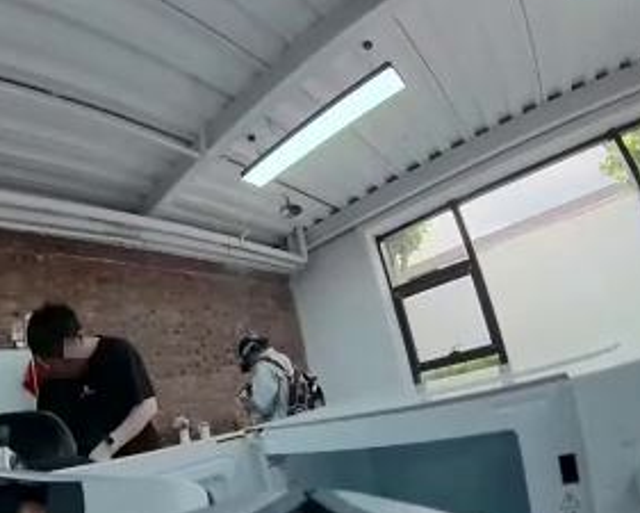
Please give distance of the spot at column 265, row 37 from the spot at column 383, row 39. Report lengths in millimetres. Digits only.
655
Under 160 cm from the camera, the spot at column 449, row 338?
no
